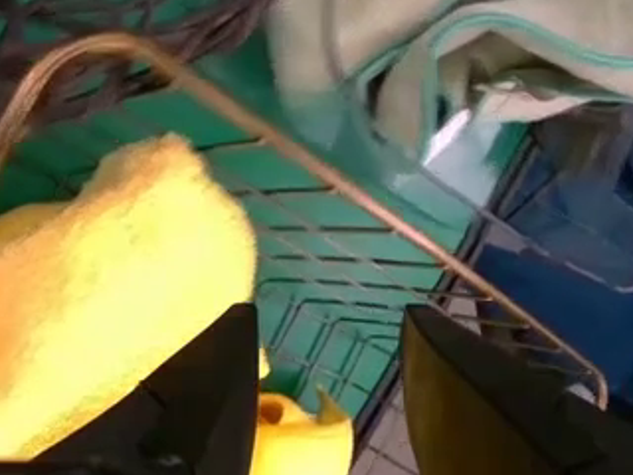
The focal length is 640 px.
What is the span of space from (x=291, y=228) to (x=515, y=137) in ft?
0.622

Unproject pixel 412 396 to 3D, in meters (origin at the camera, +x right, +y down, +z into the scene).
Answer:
(0.014, 0.023, 0.095)

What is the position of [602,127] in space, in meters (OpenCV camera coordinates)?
(0.177, -0.069, 0.416)

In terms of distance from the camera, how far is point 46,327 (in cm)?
17.8

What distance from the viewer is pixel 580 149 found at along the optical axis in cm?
42.1

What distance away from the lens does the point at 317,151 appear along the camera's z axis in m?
0.334

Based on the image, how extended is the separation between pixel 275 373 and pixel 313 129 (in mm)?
128

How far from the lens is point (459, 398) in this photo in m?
0.078

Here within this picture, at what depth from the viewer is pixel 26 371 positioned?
0.177m

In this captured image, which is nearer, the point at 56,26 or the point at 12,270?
the point at 12,270

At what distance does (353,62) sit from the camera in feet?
0.885

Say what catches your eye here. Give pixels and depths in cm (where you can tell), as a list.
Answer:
- wire basket [392, 234]
- yellow towel [78, 313]: 18.1 cm

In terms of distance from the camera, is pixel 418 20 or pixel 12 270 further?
pixel 418 20

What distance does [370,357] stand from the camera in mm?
388

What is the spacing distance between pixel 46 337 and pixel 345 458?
15.6 cm

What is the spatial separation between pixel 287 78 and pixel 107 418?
233 mm

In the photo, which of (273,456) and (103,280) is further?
(273,456)

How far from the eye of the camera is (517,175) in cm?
44.4
